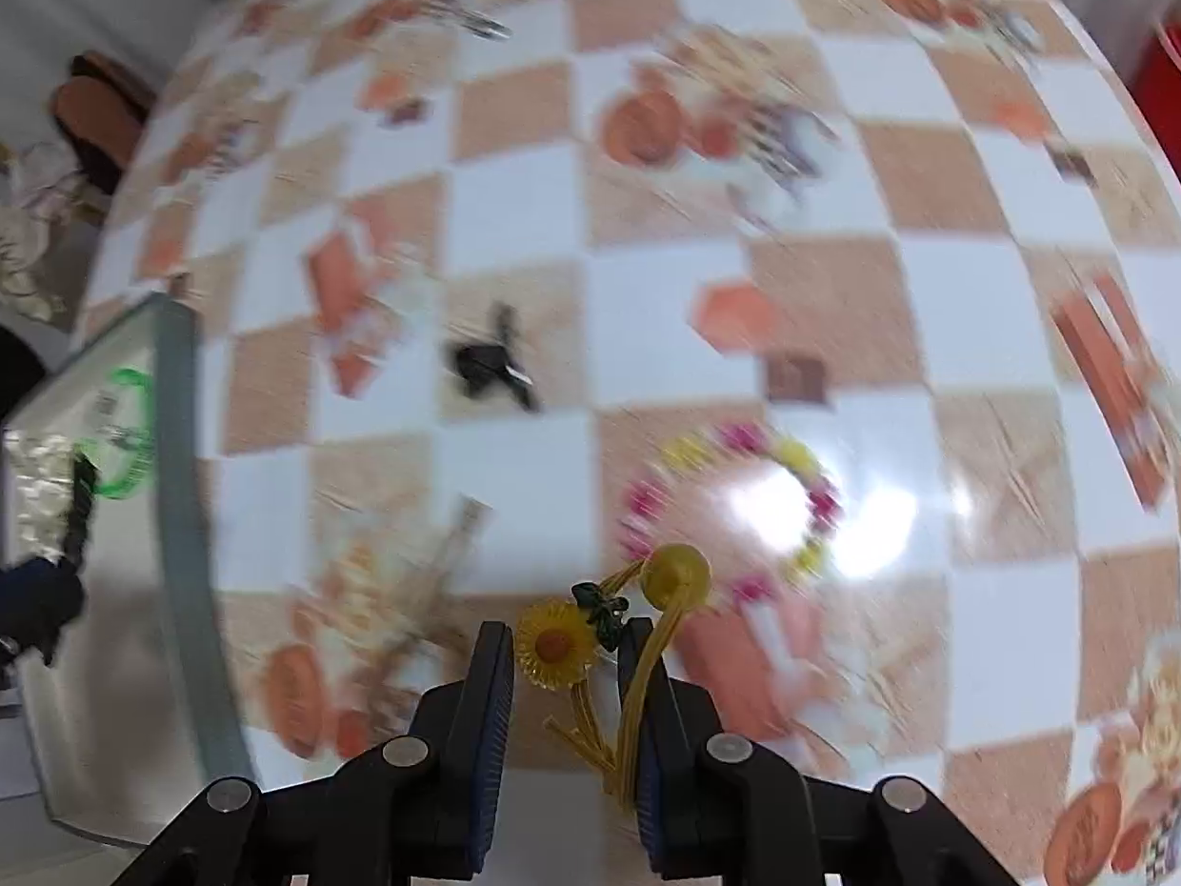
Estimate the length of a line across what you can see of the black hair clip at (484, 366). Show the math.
True size ≈ 2.2 cm
Endpoints: (458, 373), (515, 358)
Apparent size = √((515 − 458)² + (373 − 358)²) = 59 px
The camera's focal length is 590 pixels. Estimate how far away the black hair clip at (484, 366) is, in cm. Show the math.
Distance = focal length × true size / apparent size = 590 × 2.2 / 59 = 22.0 cm
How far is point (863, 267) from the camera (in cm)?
19.3
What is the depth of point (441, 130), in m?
0.255
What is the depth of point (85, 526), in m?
0.159
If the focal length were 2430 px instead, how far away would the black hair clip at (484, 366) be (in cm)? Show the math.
Distance = focal length × true size / apparent size = 2430 × 2.2 / 59 = 90.6 cm
